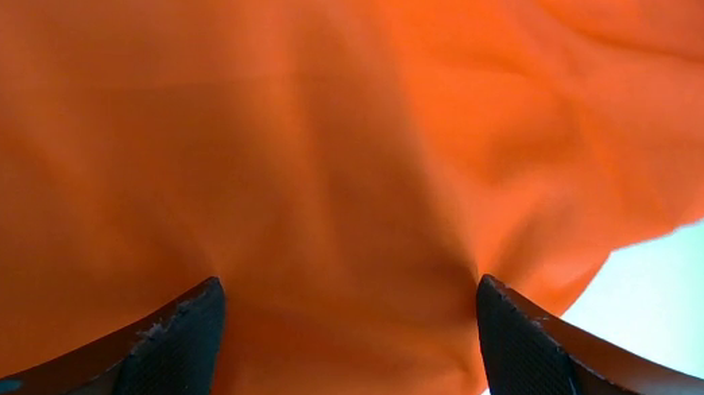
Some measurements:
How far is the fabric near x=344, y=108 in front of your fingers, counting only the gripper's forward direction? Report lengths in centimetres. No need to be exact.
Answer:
3 centimetres.
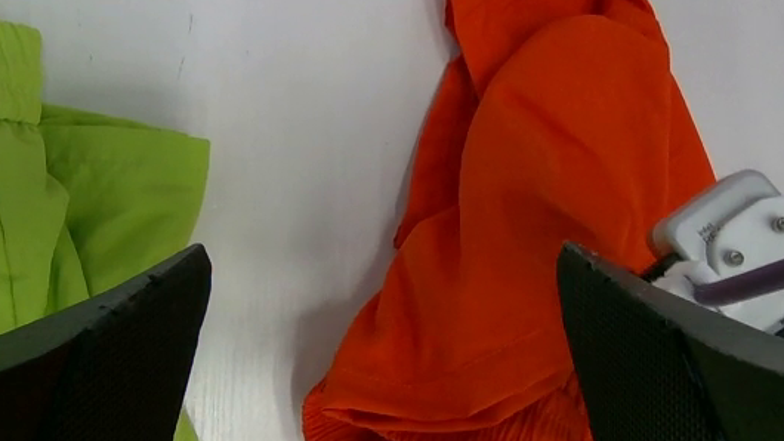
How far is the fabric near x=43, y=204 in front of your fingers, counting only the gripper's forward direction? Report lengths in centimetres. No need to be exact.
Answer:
7 centimetres.
